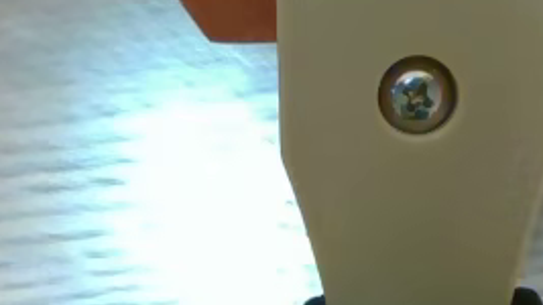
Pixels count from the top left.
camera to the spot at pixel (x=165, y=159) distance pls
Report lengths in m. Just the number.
0.142

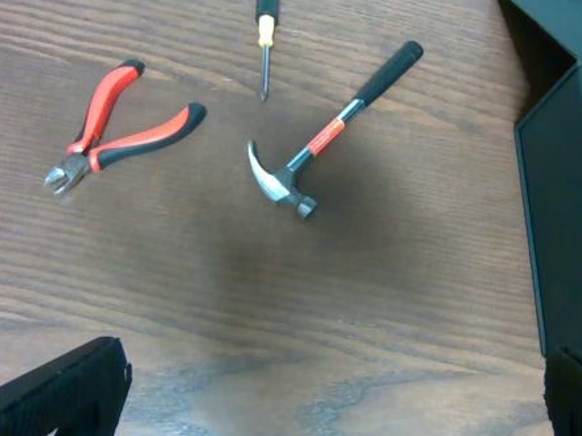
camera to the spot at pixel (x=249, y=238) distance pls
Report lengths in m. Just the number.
0.289

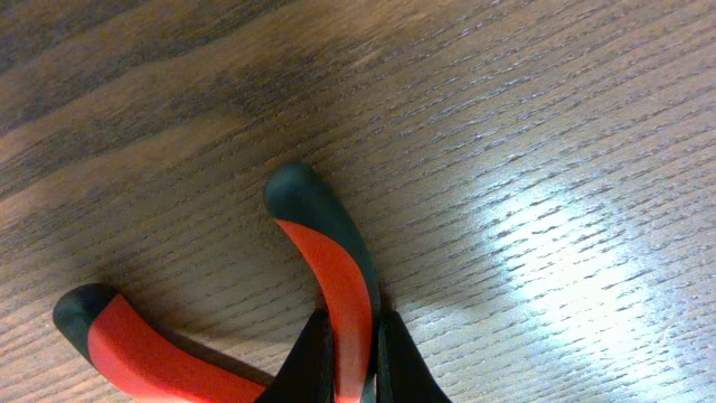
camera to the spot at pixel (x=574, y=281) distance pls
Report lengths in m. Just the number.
0.092

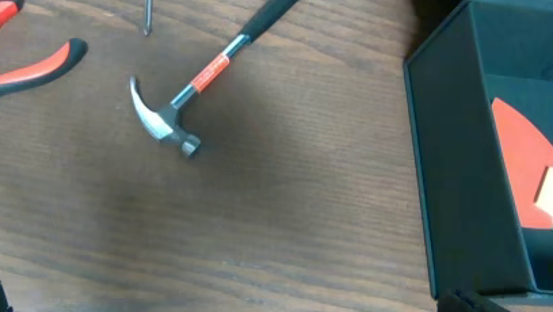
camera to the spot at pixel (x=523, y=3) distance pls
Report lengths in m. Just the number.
0.300

